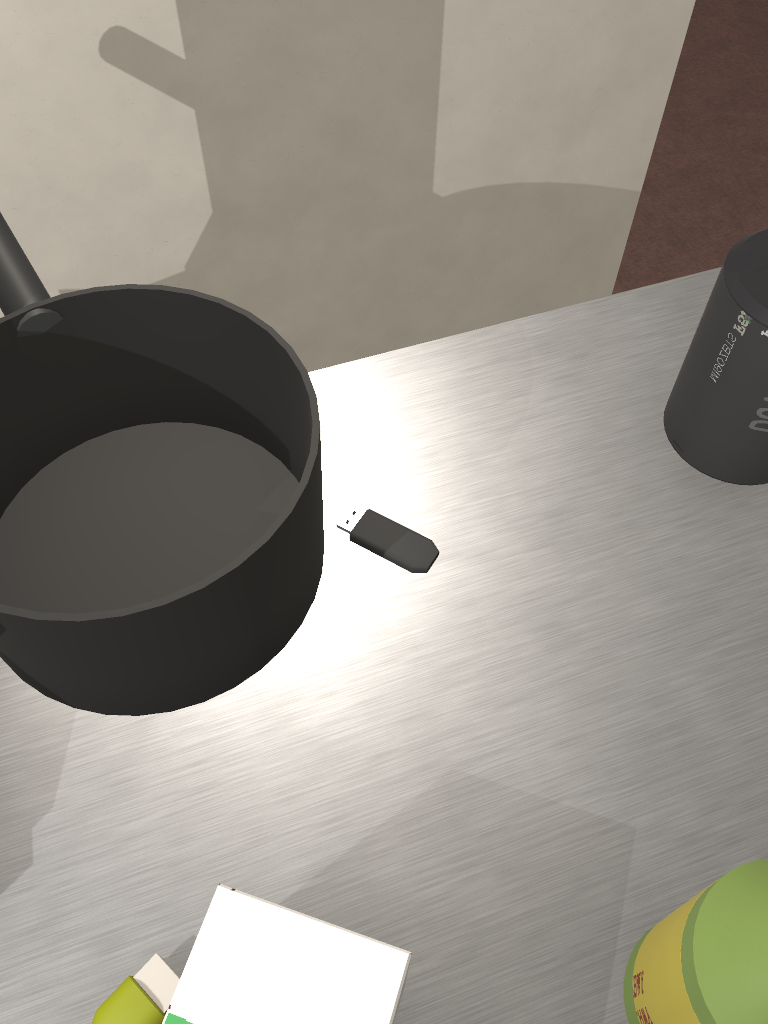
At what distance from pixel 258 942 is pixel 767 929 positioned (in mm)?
146

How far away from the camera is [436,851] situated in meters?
0.370

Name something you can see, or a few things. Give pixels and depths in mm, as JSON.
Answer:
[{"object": "plug", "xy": [389, 539], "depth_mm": 444}]

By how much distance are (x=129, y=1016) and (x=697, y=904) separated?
0.650ft

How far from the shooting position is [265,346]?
40.9 cm

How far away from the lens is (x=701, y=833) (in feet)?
1.230

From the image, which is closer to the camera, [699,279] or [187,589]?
[187,589]

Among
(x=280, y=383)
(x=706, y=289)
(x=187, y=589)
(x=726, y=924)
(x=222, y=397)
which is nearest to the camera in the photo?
(x=726, y=924)

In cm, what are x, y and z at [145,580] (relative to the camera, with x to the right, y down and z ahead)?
(-11.3, 3.2, 43.4)

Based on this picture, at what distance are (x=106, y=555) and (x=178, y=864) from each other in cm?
15.0

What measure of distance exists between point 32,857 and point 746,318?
37.1 centimetres

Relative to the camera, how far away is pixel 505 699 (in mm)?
406

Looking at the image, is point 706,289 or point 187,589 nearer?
point 187,589

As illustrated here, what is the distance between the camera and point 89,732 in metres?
0.396

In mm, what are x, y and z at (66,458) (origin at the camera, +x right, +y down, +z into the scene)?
(-164, -28, 473)

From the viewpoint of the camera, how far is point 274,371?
417mm

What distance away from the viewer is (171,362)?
1.478ft

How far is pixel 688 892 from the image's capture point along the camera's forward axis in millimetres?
362
